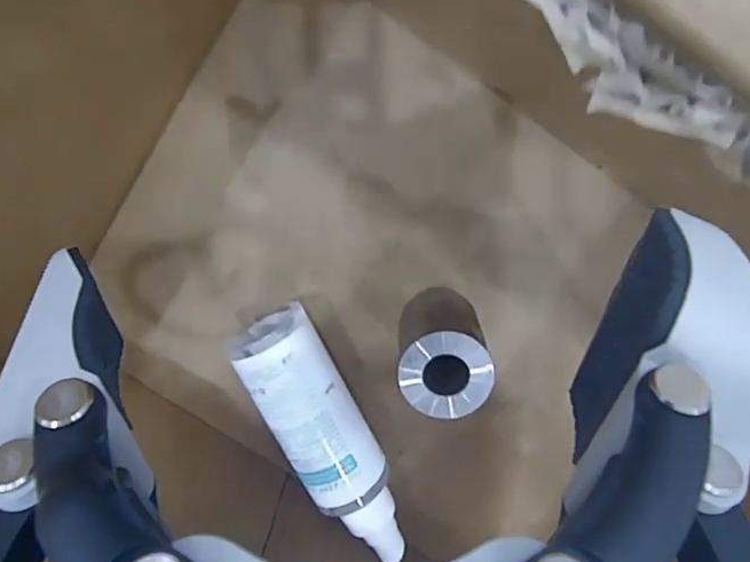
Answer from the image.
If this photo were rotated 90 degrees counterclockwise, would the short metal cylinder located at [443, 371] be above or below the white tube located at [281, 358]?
Above.
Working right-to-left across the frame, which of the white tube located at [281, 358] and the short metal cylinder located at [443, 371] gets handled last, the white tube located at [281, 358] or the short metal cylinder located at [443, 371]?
The white tube.
